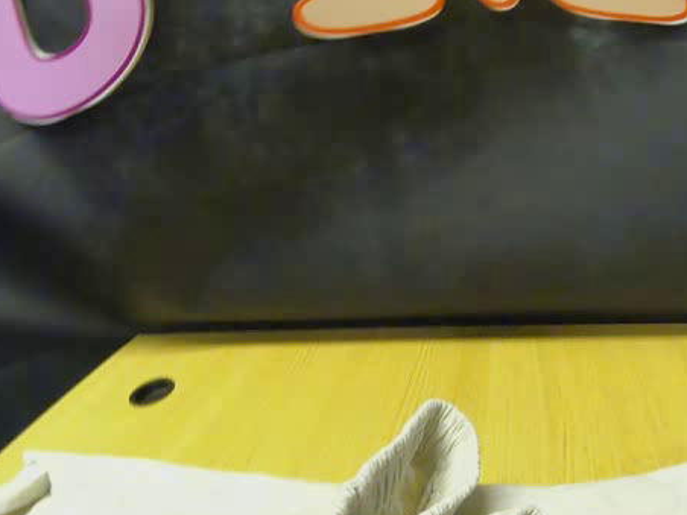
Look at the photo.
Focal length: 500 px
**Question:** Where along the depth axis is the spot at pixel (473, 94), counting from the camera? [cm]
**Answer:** About 43.6 cm.

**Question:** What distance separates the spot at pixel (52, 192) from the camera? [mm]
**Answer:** About 577 mm.

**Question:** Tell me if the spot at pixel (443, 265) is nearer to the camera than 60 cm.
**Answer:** Yep.

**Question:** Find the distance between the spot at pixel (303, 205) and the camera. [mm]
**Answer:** About 525 mm.

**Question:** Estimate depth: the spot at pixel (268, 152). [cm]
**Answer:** About 50.5 cm.

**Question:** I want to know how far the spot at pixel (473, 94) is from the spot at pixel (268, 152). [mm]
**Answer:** About 218 mm.

